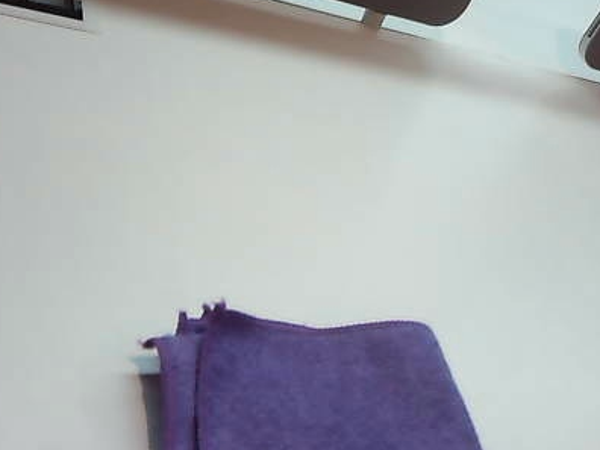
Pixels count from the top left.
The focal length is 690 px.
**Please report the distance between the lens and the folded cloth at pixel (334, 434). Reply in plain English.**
The folded cloth at pixel (334, 434) appears at a camera distance of 31.2 centimetres.

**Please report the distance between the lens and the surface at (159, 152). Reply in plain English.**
The surface at (159, 152) appears at a camera distance of 45.0 centimetres.

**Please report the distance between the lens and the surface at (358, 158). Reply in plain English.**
The surface at (358, 158) appears at a camera distance of 53.7 centimetres.

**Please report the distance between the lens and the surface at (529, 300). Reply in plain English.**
The surface at (529, 300) appears at a camera distance of 47.3 centimetres.

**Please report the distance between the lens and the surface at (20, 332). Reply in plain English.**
The surface at (20, 332) appears at a camera distance of 31.1 centimetres.

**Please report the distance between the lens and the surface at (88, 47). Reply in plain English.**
The surface at (88, 47) appears at a camera distance of 51.7 centimetres.

